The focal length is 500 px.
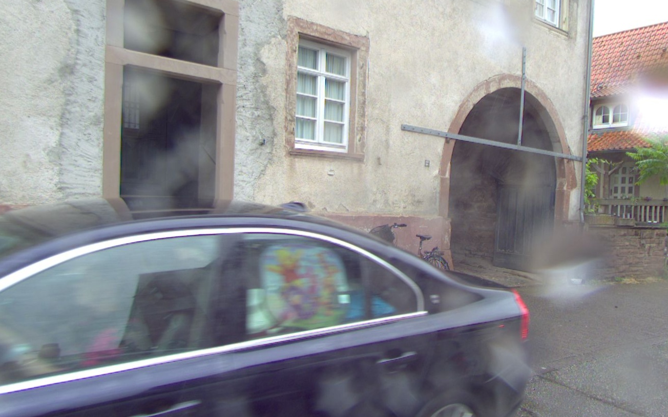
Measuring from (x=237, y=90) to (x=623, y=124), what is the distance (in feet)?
62.0

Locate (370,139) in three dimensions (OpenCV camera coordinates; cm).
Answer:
(54, -99, 753)

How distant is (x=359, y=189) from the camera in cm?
739

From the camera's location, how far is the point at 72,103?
5.17 meters

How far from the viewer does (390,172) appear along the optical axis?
7.74 metres

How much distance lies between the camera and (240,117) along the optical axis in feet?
20.6

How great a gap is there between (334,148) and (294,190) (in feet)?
3.23

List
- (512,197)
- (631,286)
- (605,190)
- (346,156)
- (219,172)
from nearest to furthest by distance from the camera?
(219,172) → (346,156) → (631,286) → (512,197) → (605,190)

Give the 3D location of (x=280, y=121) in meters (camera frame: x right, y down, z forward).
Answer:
(-0.69, -1.09, 6.60)

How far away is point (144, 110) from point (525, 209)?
8261 millimetres

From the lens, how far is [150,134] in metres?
7.51

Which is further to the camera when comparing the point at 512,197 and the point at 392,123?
the point at 512,197

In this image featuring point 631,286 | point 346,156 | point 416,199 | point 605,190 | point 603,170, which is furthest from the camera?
point 605,190

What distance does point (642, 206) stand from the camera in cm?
1893

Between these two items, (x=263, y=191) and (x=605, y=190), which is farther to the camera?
(x=605, y=190)

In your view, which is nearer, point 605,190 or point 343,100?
point 343,100

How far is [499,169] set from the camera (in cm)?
1193

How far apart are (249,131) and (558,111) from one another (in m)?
7.17

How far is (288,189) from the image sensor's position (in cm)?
670

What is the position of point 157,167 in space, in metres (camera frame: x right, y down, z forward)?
(-2.60, -0.58, 7.49)

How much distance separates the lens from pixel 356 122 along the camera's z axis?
737cm

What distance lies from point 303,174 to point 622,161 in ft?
57.9

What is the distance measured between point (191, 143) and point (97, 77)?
2.59m
